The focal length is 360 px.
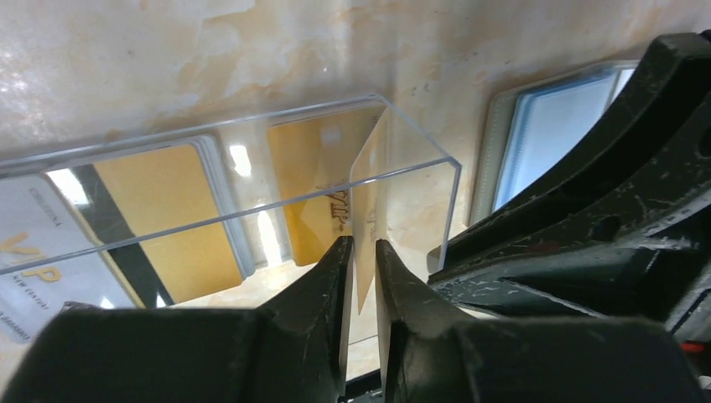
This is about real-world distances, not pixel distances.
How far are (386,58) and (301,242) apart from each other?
0.331 feet

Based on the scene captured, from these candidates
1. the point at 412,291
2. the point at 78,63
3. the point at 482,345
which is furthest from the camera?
the point at 78,63

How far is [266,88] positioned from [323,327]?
0.114 meters

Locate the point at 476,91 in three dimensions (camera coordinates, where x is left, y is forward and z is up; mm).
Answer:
(-60, 187, 57)

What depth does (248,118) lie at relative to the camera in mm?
153

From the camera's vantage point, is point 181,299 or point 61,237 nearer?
point 61,237

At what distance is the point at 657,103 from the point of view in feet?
0.348

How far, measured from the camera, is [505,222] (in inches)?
5.77

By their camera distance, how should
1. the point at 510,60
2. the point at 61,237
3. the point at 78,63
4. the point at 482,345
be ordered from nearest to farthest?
the point at 482,345
the point at 78,63
the point at 61,237
the point at 510,60

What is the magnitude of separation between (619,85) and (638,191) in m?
0.146

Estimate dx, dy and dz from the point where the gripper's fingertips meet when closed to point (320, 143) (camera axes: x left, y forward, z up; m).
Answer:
(0.019, 0.020, 0.046)

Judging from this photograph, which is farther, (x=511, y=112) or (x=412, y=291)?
(x=511, y=112)

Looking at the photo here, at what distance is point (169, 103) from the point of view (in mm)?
138

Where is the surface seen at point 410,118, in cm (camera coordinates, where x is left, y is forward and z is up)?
(-2.5, 18.2, 4.2)

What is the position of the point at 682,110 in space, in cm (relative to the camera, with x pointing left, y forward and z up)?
(-9.5, 10.6, 2.7)

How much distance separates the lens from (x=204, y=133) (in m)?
0.150

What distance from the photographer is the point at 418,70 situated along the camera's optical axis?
0.168 m

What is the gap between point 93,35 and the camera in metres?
0.118

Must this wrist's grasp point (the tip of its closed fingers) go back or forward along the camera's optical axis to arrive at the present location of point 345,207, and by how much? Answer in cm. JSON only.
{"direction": "forward", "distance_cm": 3.6}

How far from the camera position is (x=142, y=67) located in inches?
5.05

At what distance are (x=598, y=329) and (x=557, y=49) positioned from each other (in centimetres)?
20.1

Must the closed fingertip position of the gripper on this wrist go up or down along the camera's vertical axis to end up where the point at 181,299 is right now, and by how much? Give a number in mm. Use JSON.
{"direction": "down", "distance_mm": 31}

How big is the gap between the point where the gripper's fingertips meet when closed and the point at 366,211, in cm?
2.6

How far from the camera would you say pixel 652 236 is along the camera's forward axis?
9.7 centimetres

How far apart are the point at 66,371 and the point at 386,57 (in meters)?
0.155

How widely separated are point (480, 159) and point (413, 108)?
6.2 cm

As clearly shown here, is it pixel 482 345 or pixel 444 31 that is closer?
pixel 482 345
